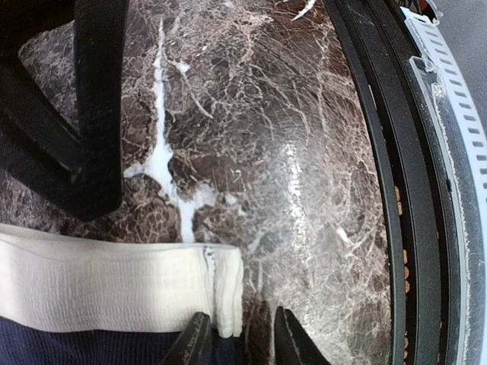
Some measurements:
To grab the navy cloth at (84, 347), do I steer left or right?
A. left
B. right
A
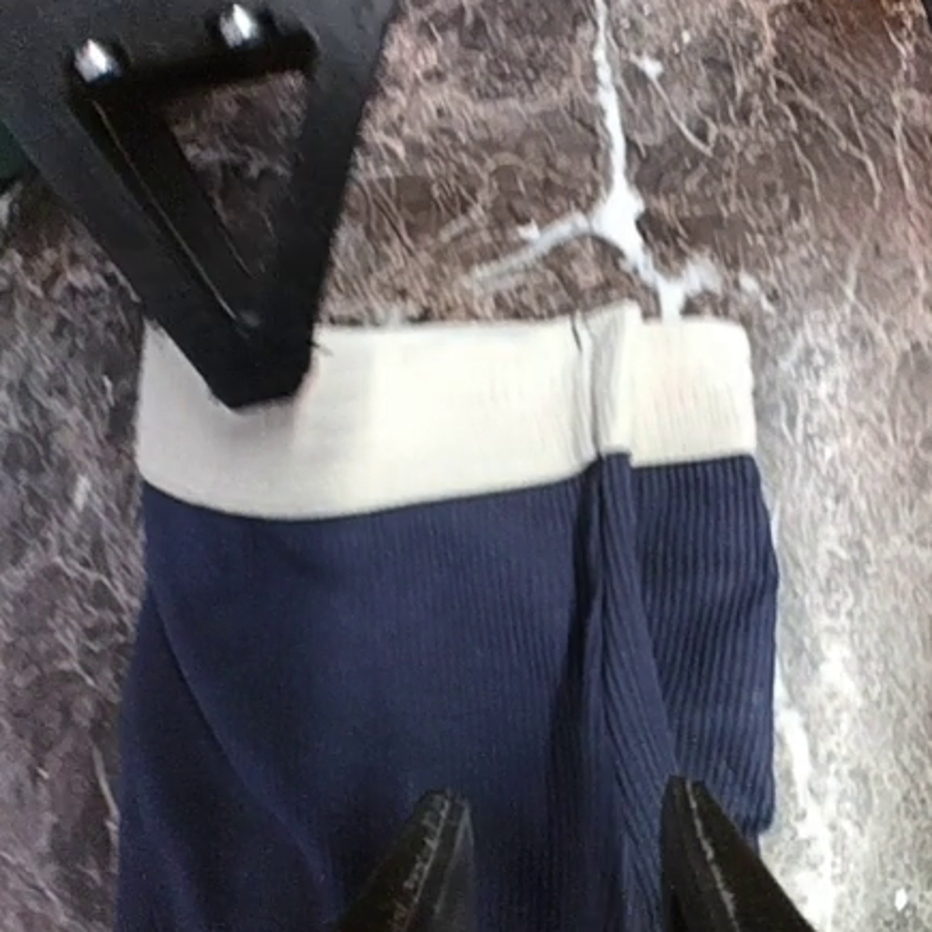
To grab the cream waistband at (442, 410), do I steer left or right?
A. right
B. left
B
